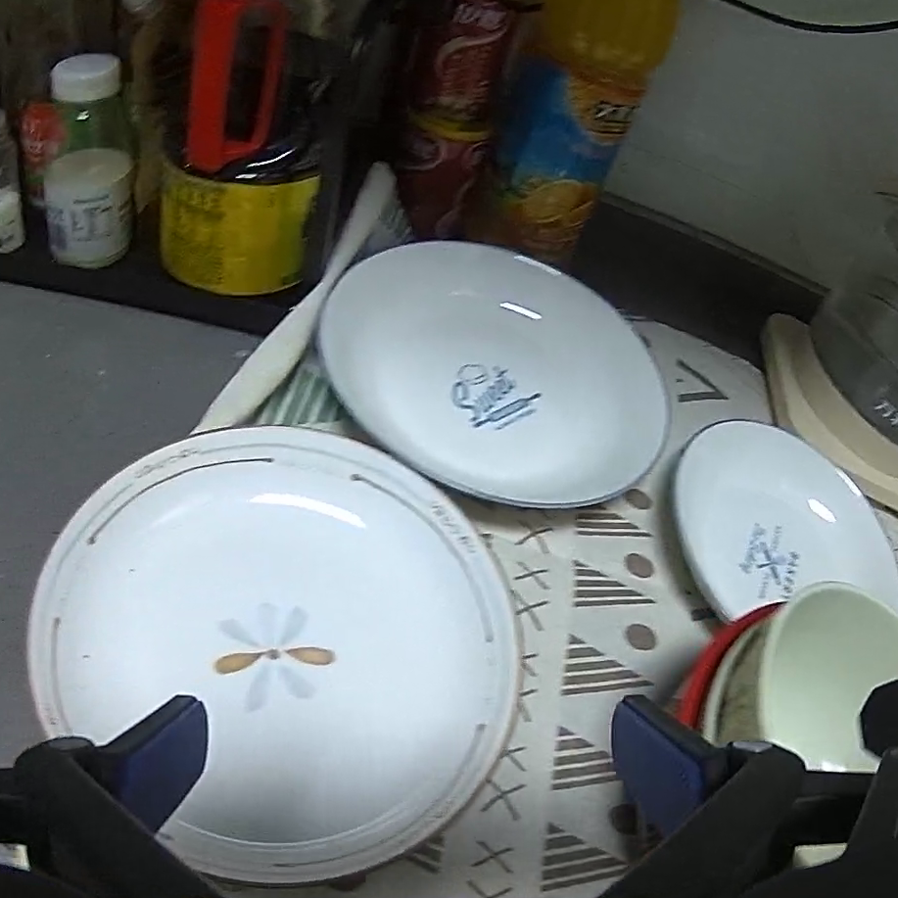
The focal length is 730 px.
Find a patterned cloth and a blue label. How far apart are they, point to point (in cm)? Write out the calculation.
Patterned cloth: pixel (613, 614), depth ~ 36.1 cm
Blue label: pixel (488, 393), depth ~ 42.2 cm
Gap in the image plane ~ 13.7 cm
Depth gap = 42.2 - 36.1 = 6.1 cm
Straight-line distance = sqrt(gap in the image plane**2 + depth gap**2) = sqrt(13.7**2 + 6.1**2) = 15.0 cm
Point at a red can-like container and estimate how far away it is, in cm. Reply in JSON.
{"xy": [460, 48], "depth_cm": 38.7}
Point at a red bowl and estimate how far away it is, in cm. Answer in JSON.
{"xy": [711, 663], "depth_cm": 26.2}
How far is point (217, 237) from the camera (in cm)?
36.1
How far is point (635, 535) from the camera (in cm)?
39.5
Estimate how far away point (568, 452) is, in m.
0.411
